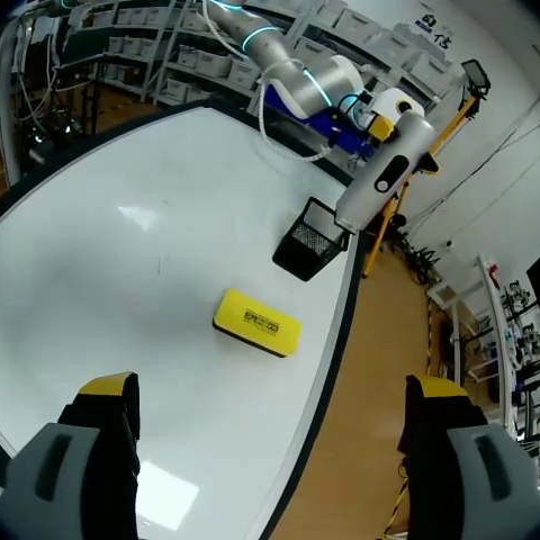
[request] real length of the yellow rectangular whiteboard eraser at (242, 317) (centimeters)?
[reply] 10.7 centimeters
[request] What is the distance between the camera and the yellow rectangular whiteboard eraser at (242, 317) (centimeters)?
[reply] 27.9 centimeters
